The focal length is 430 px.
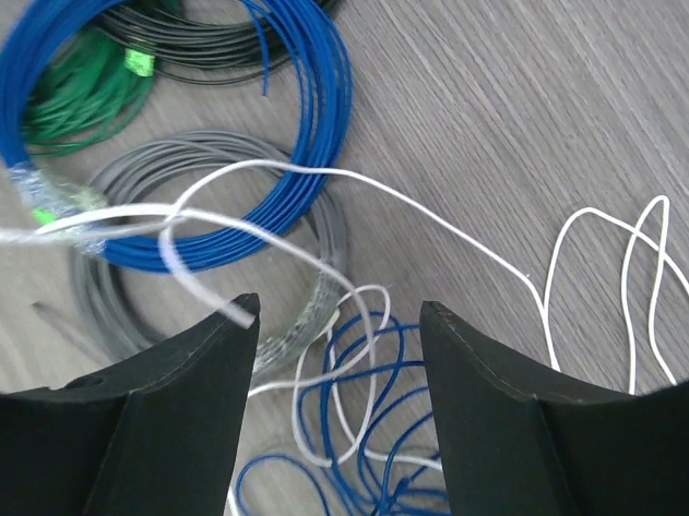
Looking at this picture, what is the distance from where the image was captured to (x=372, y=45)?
19.4 centimetres

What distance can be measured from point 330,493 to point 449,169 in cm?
15.5

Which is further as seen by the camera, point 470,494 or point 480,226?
point 480,226

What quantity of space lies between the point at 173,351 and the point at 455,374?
0.06 metres

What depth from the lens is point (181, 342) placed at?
9.9 centimetres

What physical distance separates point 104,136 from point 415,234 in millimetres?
148

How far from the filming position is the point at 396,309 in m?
0.19

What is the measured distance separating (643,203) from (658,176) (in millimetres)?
14

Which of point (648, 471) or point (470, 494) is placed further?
point (470, 494)

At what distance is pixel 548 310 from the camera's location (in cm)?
18.9

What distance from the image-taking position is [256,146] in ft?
0.60

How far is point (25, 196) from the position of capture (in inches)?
6.76

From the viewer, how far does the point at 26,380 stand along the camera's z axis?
19.6cm

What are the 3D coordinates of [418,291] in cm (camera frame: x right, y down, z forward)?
(3.3, 1.5, 19.1)

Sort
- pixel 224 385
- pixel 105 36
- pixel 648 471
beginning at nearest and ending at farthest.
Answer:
pixel 648 471 < pixel 224 385 < pixel 105 36

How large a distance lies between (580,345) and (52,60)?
264mm

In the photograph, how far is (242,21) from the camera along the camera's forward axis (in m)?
0.19

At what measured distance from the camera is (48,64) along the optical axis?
7.31 inches

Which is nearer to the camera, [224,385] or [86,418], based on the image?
[86,418]

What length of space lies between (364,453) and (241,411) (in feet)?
0.29

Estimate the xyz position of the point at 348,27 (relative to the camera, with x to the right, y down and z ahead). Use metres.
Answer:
(0.002, -0.105, 0.194)

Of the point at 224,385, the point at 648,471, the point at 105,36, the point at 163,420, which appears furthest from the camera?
the point at 105,36

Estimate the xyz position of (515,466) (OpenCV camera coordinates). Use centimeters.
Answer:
(2.6, 3.2, 6.4)
